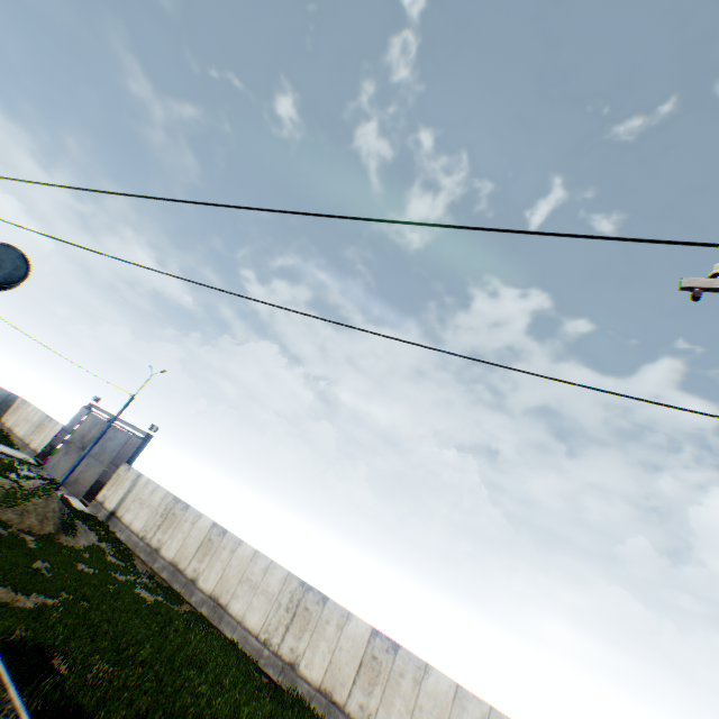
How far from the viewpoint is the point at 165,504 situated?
2314 centimetres

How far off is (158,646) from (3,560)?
6.20 m

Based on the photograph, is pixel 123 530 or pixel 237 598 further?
pixel 123 530

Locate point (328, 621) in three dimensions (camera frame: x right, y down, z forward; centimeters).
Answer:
(-137, 1163, 1594)

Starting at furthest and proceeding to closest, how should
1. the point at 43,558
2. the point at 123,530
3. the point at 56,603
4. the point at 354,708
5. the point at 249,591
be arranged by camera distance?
the point at 123,530
the point at 249,591
the point at 43,558
the point at 354,708
the point at 56,603

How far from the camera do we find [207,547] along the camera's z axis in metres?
20.3

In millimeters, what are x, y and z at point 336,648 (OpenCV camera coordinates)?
(-976, 12265, 15242)

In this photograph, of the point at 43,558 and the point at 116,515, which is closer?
the point at 43,558

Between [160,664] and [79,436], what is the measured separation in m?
26.9

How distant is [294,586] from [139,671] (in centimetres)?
718

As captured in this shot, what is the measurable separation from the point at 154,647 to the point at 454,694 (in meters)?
10.8

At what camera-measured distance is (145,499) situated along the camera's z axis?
24.0m

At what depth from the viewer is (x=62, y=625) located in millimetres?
11055

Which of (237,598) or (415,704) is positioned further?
(237,598)

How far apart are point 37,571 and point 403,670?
14468 millimetres

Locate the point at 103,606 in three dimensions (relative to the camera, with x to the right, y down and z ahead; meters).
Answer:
(-9.61, 9.28, 13.52)

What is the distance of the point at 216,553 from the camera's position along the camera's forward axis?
19859 millimetres

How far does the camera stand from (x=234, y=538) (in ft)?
65.6

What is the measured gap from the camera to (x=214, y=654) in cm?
1422

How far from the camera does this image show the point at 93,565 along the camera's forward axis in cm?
1694

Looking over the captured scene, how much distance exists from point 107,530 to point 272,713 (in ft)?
53.4

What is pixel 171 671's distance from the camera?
1213cm

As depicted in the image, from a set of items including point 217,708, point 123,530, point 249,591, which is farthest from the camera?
point 123,530
